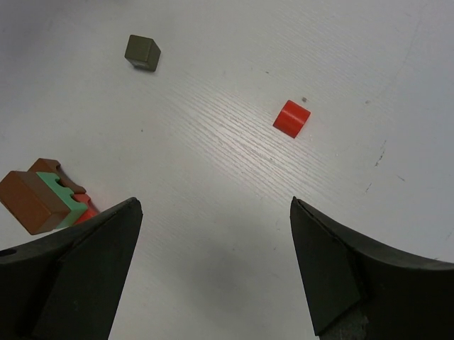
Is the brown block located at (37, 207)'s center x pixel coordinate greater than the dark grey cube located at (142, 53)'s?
no
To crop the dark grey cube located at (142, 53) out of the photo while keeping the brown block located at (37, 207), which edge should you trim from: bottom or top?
top
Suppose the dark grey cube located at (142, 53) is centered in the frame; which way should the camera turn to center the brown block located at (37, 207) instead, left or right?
left
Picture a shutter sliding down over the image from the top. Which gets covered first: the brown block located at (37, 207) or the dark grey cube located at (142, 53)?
the dark grey cube
